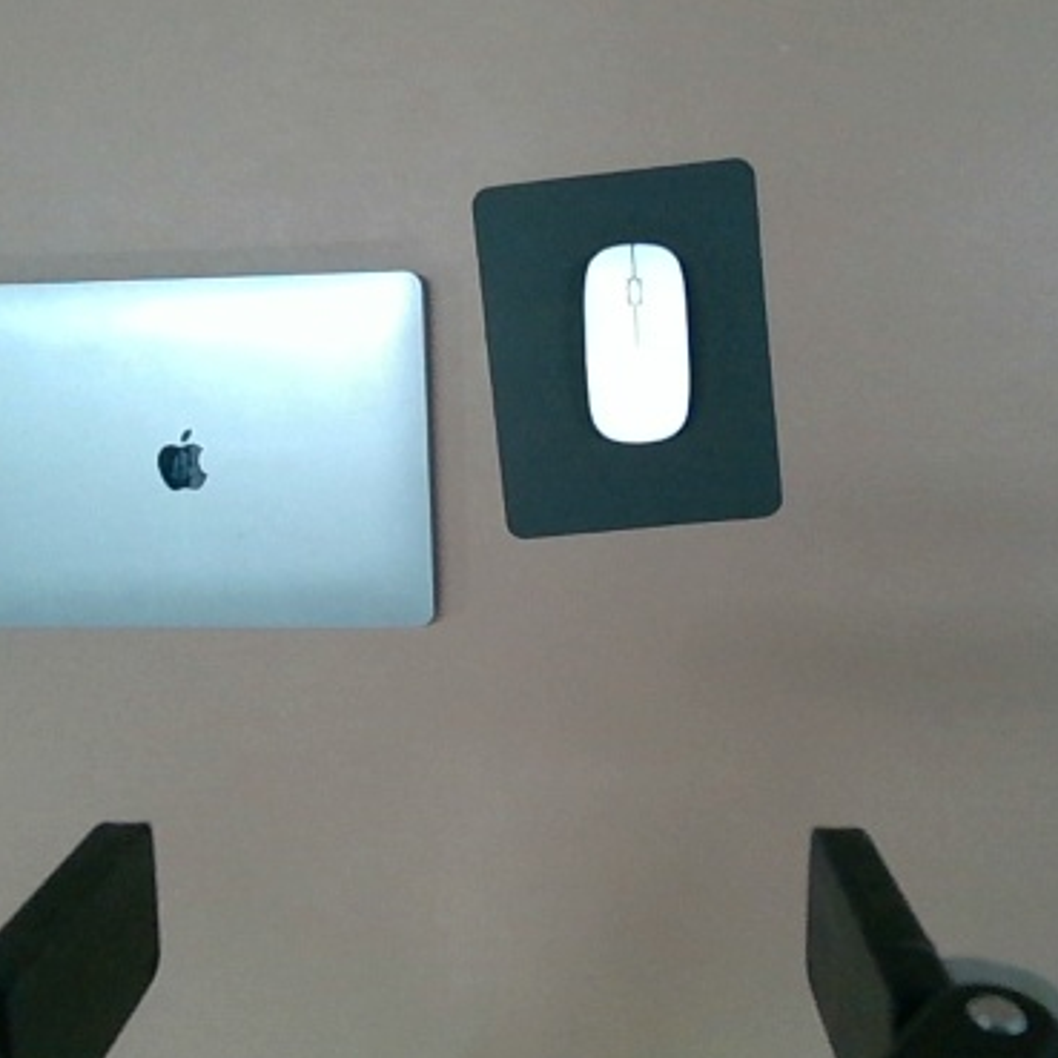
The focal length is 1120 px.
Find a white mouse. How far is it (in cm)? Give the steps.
Pixel: (635, 279)
Endpoints: (632, 244), (641, 442)
Apparent size = √((641 - 632)² + (442 - 244)²) = 198 px
Real size ≈ 11.3 cm
Distance from the camera = focal length × real size / apparent size = 1120 × 11.3 / 198 = 63.9 cm
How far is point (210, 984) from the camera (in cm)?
71.4
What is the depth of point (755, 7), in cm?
62.8
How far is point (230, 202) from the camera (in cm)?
65.9
